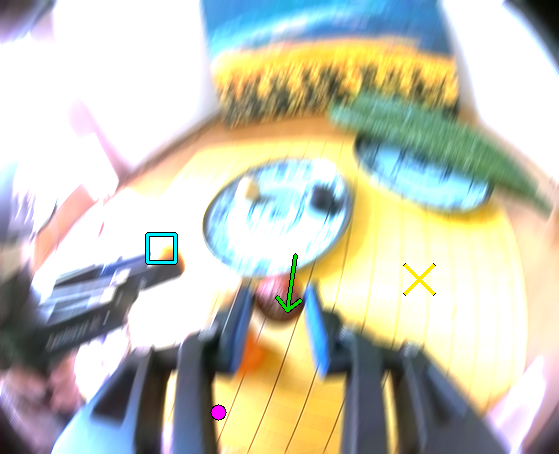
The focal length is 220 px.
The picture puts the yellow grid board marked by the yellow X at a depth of 0.136m.
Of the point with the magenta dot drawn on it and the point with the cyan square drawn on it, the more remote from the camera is the point with the cyan square drawn on it.
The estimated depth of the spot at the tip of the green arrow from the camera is 0.110m.
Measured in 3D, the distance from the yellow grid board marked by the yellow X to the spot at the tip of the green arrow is 0.105m.
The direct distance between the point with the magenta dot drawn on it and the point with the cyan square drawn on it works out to 0.134m.
